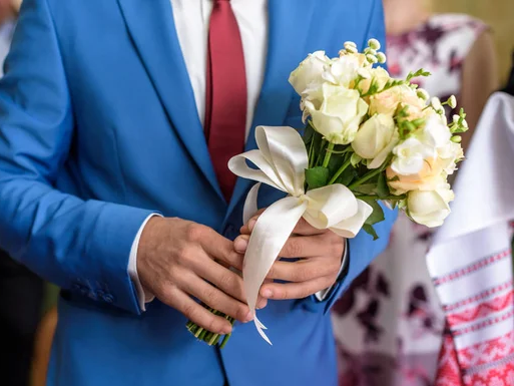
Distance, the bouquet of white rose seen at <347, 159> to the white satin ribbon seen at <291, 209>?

9 cm

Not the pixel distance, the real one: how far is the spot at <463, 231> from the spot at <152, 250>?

54 cm

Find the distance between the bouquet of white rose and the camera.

122 cm

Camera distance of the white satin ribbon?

125 cm

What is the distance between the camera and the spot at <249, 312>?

128 cm

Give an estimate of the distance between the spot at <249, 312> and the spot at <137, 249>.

17 cm

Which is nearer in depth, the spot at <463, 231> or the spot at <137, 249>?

the spot at <137, 249>

